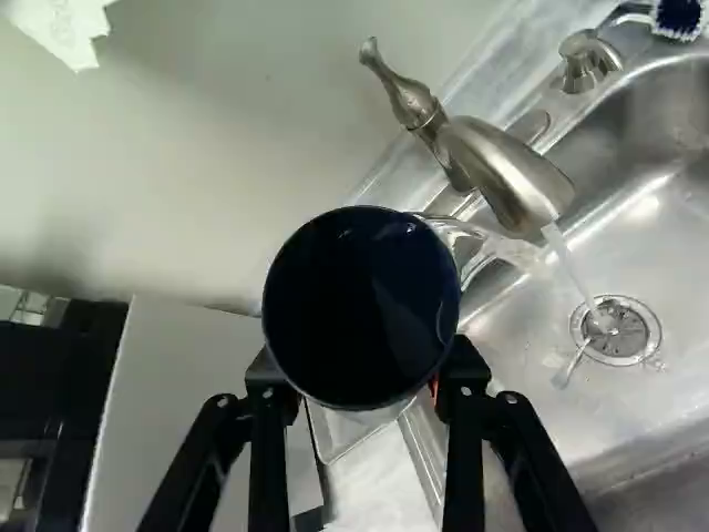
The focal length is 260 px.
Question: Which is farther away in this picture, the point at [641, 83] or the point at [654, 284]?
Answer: point at [654, 284]

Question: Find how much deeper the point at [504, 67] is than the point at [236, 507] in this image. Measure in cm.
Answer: 7.1

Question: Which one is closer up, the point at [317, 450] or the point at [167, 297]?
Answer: point at [317, 450]

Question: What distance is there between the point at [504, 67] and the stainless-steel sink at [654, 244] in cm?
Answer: 36.5

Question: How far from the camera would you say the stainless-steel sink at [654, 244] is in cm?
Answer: 41.3

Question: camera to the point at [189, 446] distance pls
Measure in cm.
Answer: 10.1

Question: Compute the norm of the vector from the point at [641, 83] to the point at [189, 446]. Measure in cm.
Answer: 56.6

